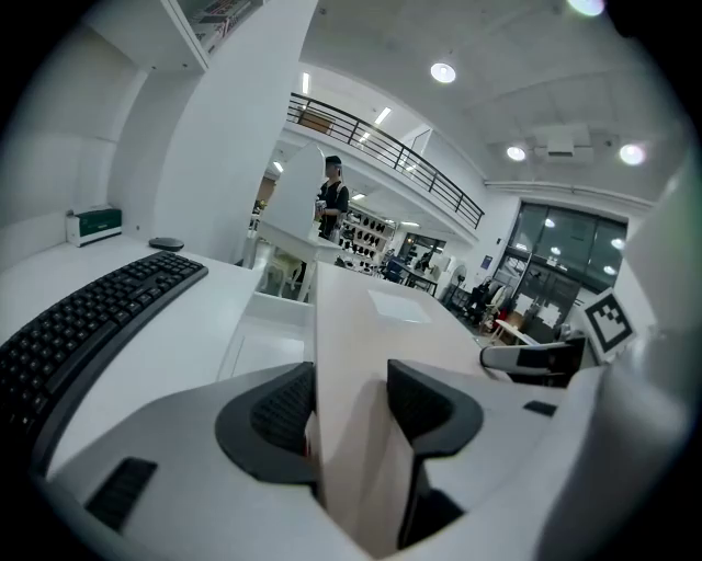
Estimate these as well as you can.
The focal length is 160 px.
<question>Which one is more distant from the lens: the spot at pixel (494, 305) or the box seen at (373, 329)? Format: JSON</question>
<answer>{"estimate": "spot at pixel (494, 305)"}</answer>
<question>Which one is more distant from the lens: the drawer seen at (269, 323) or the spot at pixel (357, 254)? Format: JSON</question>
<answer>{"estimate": "spot at pixel (357, 254)"}</answer>
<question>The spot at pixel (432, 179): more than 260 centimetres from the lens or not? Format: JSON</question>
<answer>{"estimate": true}</answer>
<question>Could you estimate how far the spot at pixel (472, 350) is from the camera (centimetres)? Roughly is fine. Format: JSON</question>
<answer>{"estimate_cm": 14}</answer>
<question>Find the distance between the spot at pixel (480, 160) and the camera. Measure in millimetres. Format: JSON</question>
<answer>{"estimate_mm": 3826}</answer>
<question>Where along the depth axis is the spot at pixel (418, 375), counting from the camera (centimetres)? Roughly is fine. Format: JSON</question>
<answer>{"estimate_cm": 7}</answer>
